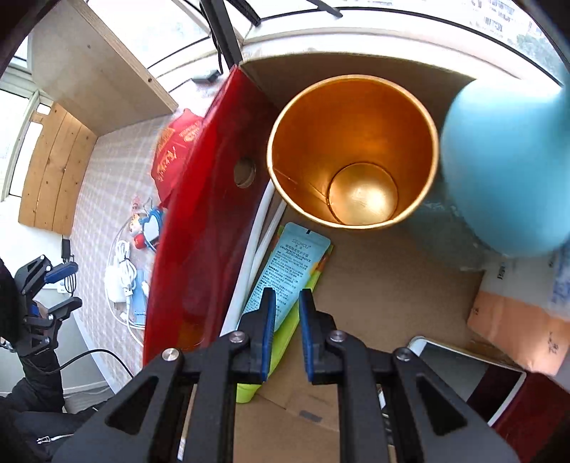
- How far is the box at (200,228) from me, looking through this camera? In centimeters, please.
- 12.6cm
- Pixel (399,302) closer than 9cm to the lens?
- no
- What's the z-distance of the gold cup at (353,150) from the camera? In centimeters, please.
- 13.5cm
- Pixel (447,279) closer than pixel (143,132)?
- yes
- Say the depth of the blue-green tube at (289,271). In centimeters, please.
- 15.3cm
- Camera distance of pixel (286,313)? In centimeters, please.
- 14.6cm
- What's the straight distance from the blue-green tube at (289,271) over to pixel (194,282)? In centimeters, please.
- 6.6cm
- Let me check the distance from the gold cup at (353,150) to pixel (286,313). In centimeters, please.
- 12.1cm
